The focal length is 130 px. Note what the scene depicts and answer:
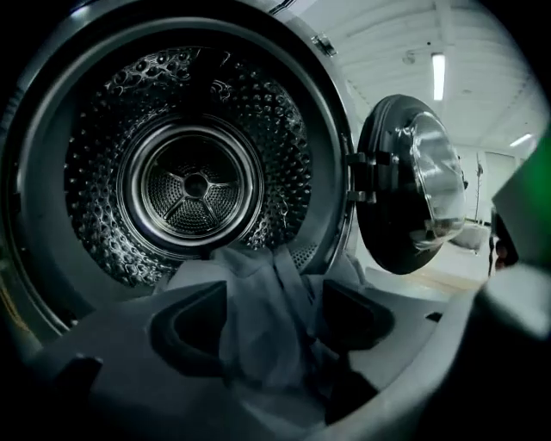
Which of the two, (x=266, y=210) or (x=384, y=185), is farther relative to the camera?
(x=266, y=210)

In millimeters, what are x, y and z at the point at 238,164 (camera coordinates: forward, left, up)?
(542, 168, 244)

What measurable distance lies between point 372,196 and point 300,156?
10.33 inches

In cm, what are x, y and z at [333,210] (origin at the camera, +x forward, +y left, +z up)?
(21.3, -9.8, 1.5)

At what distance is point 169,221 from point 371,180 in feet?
2.038

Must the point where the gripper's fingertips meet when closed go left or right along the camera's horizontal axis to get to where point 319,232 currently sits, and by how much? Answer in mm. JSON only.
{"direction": "right", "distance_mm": 68}

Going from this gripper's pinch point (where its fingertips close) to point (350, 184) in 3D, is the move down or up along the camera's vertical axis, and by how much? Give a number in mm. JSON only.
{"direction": "up", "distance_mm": 117}

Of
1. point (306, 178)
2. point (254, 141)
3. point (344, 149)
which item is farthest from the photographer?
point (254, 141)

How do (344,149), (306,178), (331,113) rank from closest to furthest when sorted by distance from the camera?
(331,113)
(344,149)
(306,178)

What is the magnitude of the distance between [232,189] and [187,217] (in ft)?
0.724

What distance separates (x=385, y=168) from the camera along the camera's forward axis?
0.571ft

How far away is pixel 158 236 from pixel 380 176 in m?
0.653

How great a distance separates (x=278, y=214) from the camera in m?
0.508

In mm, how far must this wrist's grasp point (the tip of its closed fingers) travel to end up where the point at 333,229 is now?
145

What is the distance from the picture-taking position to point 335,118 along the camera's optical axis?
7.12 inches

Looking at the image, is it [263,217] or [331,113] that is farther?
[263,217]

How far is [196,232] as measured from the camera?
1.588 feet

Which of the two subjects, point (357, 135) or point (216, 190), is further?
point (216, 190)

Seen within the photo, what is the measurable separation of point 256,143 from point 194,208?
375 millimetres

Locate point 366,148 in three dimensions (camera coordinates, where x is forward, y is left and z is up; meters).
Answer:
(0.184, -0.157, 0.124)

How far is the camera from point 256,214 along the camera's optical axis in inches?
23.30

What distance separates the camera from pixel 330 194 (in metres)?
0.220

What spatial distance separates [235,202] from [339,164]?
470 mm

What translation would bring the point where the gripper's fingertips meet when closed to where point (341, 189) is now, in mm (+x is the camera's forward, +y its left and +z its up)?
(102, -106, 107)

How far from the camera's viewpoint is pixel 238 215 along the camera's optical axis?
567mm

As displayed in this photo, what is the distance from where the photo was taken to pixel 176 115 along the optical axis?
0.323 m

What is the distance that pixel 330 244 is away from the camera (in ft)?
0.712
